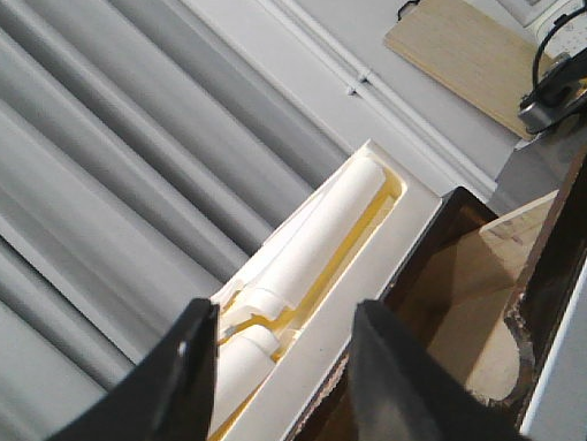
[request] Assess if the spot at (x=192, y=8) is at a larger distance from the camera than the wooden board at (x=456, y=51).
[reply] Nope
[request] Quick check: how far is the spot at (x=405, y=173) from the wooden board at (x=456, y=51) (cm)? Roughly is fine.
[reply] 99 centimeters
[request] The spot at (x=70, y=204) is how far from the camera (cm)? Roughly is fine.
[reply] 85 centimeters
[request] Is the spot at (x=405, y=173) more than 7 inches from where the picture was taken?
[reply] Yep
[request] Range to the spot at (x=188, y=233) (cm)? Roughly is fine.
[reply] 92 centimeters
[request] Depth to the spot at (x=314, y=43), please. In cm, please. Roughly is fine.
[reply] 116 centimeters
